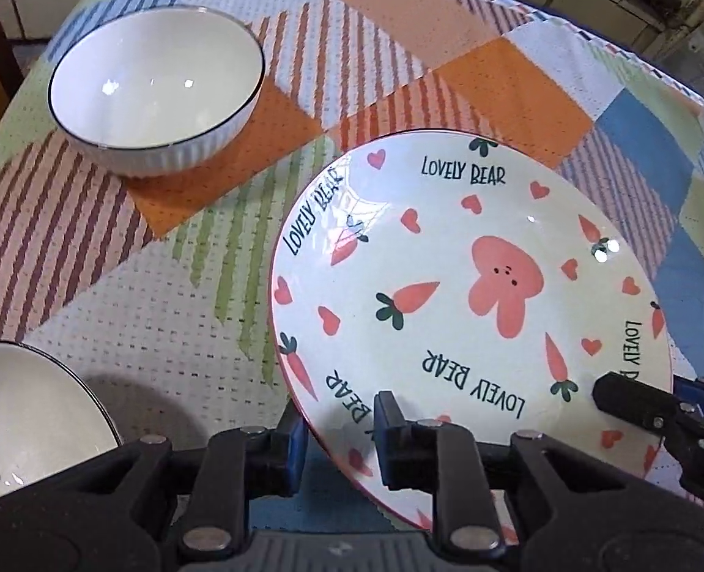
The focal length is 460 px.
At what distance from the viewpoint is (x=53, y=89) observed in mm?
184

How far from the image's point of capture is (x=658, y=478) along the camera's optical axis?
240 mm

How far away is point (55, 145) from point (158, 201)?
8.9cm

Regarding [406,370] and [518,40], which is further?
[518,40]

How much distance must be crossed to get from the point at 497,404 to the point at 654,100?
47.4 centimetres

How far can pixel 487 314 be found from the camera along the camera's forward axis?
7.95 inches

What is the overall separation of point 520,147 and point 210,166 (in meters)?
0.225

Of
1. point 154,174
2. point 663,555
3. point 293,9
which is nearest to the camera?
point 663,555

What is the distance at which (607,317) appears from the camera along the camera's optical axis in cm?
20.5

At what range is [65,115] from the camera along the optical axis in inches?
7.36

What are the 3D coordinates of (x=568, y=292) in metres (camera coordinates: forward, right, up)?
(0.213, 0.110, -0.003)

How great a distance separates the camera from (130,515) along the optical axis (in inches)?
2.35

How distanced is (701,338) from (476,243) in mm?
254

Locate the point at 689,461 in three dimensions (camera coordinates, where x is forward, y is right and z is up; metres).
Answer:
(0.128, 0.129, -0.065)

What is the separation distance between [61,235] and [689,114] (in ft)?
2.226

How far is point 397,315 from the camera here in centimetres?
19.0

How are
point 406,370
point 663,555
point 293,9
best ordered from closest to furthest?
point 663,555 < point 406,370 < point 293,9

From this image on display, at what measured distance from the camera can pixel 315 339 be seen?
0.169m

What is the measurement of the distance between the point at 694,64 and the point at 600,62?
858mm

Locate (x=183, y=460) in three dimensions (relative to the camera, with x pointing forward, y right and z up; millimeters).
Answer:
(88, -36, -38)

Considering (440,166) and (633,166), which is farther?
(633,166)

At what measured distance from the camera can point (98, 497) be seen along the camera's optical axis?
0.203 feet
